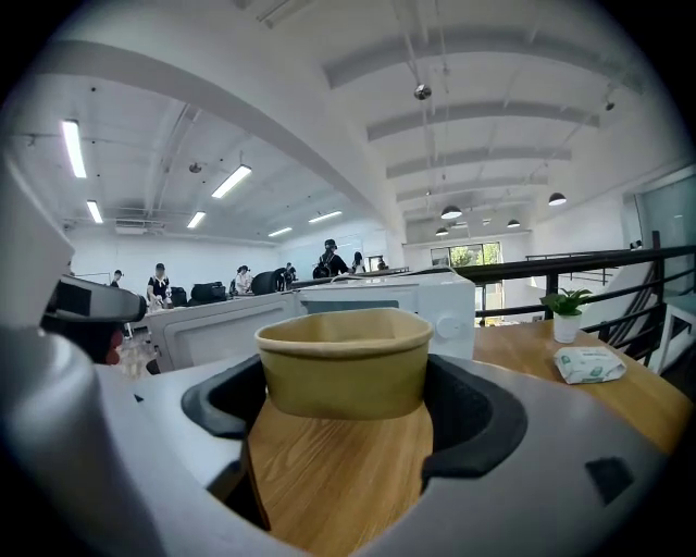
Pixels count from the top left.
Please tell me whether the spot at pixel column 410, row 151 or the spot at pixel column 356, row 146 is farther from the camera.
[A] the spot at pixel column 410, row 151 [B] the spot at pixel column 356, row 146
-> [A] the spot at pixel column 410, row 151
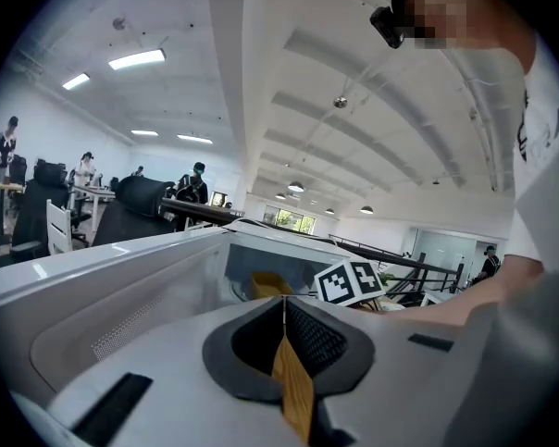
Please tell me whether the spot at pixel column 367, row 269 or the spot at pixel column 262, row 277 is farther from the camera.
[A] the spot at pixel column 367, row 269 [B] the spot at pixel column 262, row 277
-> [B] the spot at pixel column 262, row 277
